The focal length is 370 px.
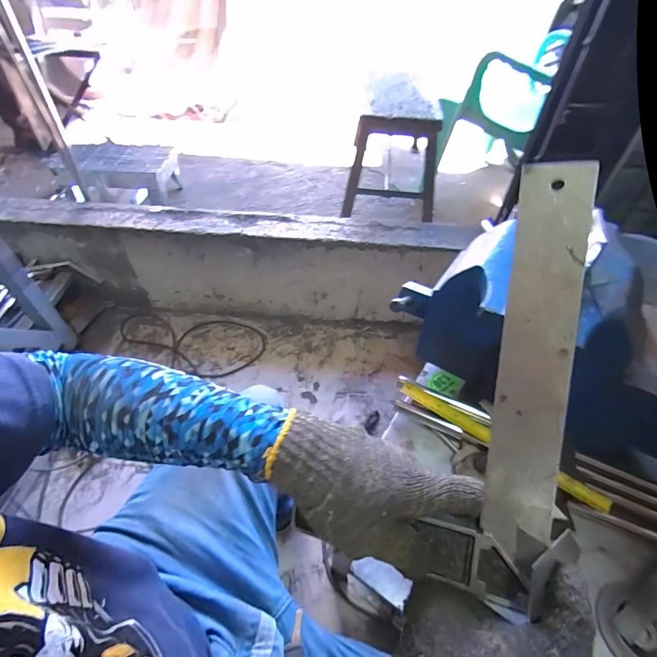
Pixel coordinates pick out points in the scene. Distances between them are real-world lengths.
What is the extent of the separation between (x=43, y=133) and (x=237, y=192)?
0.873 meters

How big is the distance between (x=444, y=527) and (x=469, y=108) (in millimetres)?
1438

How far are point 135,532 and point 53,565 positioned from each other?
199 millimetres

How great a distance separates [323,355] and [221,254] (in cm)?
48.4

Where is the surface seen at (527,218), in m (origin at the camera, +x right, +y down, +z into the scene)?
(0.137, -0.076, 0.255)

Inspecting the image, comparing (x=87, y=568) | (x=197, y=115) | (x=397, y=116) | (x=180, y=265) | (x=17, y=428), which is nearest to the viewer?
(x=17, y=428)

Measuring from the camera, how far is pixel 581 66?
80.8 cm

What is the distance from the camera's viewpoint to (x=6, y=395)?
0.259 metres

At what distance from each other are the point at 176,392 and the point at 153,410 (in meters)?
0.021

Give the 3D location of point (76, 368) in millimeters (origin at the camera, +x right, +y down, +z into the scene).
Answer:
(-210, 34, 310)

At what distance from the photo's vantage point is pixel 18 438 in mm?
264

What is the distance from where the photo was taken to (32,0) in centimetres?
150.9

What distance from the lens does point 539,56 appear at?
151.9cm

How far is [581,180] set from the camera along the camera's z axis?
0.238 meters

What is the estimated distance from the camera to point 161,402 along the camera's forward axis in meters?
0.294

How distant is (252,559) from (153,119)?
2.252 metres

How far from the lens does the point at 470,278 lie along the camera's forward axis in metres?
0.453

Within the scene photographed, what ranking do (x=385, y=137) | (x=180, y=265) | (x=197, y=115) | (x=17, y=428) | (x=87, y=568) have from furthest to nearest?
(x=197, y=115)
(x=385, y=137)
(x=180, y=265)
(x=87, y=568)
(x=17, y=428)

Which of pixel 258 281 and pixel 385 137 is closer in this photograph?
pixel 258 281

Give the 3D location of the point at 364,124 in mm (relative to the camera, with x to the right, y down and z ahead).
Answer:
(110, -619, 1124)

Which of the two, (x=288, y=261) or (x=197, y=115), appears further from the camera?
(x=197, y=115)

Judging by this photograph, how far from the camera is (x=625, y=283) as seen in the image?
1.353ft

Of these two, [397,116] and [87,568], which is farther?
[397,116]
